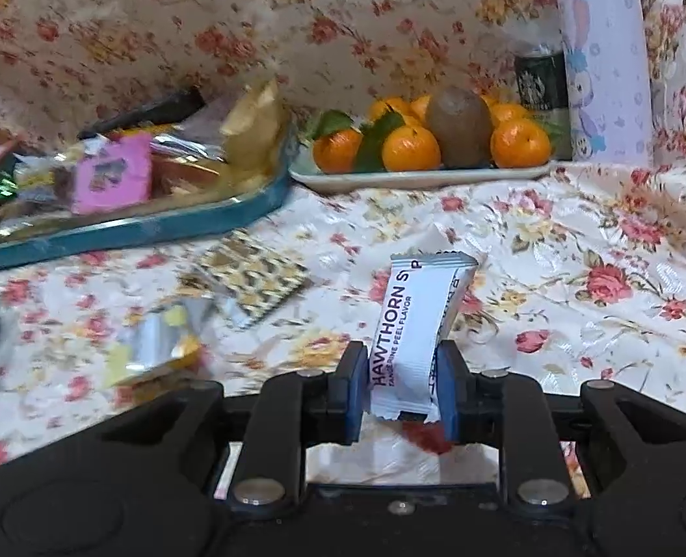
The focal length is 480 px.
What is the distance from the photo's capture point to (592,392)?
0.083 metres

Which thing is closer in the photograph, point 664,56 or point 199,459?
point 199,459

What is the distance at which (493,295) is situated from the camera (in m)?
0.230

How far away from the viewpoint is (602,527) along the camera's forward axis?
47 millimetres

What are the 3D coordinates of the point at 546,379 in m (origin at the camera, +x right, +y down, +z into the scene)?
(0.080, 0.042, 0.180)

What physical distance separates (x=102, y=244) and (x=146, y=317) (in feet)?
0.416

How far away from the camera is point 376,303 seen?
0.786 feet

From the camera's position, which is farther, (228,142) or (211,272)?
(228,142)

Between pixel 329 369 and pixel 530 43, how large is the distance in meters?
0.333

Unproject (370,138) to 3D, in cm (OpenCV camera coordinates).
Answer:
(1.8, -9.9, 33.4)

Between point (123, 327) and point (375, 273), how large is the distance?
0.146 m

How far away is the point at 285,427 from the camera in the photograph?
0.258 ft

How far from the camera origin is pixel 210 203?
0.314 metres

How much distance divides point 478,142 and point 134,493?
0.327 metres

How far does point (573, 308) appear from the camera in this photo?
204mm

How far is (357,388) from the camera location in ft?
0.365

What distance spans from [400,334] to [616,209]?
0.626 ft

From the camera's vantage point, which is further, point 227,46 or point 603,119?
point 227,46

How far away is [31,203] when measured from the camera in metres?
0.319

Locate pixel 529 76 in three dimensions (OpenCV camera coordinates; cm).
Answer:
(14.7, -16.1, 34.2)

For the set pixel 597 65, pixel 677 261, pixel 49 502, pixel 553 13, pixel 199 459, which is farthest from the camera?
pixel 553 13

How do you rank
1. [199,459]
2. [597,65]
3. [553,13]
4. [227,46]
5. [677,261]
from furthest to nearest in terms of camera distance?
[227,46] → [553,13] → [597,65] → [677,261] → [199,459]

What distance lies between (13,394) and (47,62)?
377 mm
